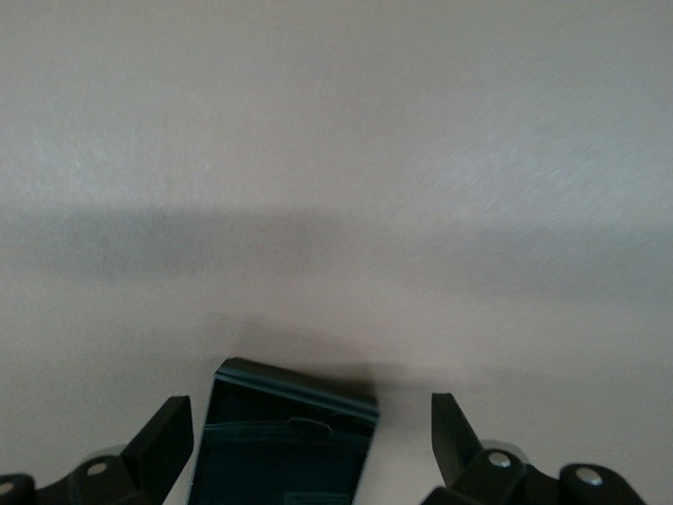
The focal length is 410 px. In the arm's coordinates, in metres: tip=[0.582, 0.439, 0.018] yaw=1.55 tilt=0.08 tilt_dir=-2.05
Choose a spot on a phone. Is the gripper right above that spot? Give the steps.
Phone: at (286, 442)
Going straight down, the gripper lands at: (312, 399)
Offset right in the picture ~ -0.012 m
Offset up in the picture ~ -0.018 m
Picture right, in the arm's axes = (cos(yaw), sin(yaw)) = (cos(1.55), sin(1.55)) = (0.021, 1.000)
Picture up, in the arm's axes = (-sin(yaw), cos(yaw)) = (-1.000, 0.021)
Move = offset right * picture right + offset up * picture up = -0.012 * (0.021, 1.000) + (-0.018) * (-1.000, 0.021) = (0.018, -0.012) m
New position = tip + move = (0.582, 0.439) + (0.018, -0.012) = (0.600, 0.427) m
Distance to move = sqrt(0.018**2 + (-0.012)**2) = 0.022 m
Lined up (within 0.02 m)? 0.022 >= 0.02, so no
